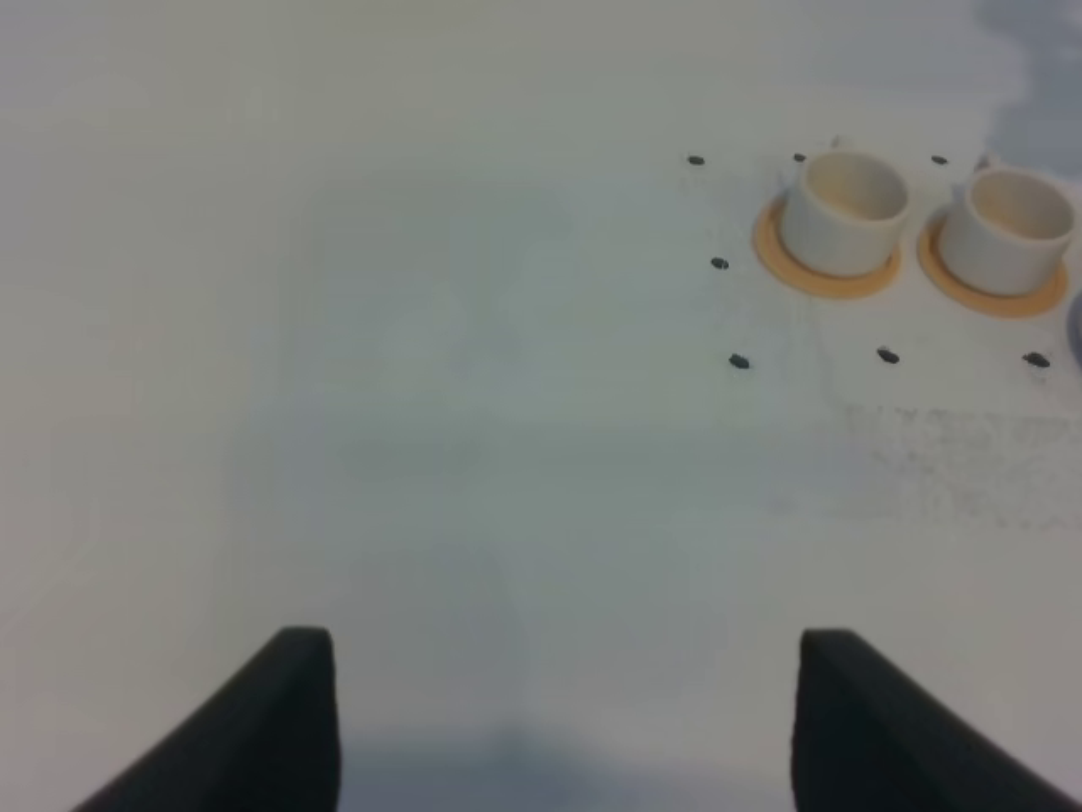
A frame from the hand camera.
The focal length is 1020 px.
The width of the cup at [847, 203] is 5 centimetres.
